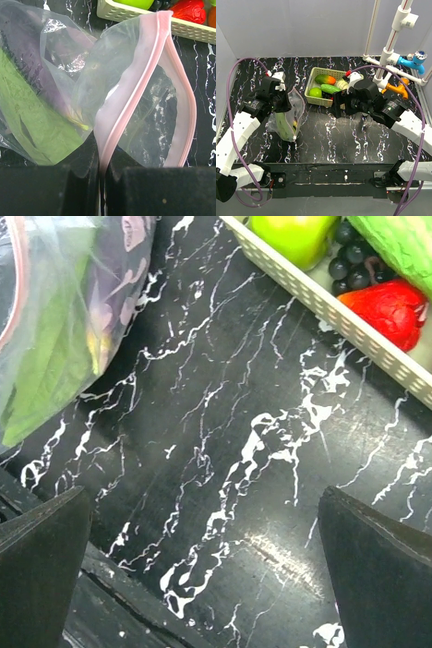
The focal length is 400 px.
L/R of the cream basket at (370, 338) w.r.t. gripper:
right
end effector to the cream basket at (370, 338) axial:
7 in
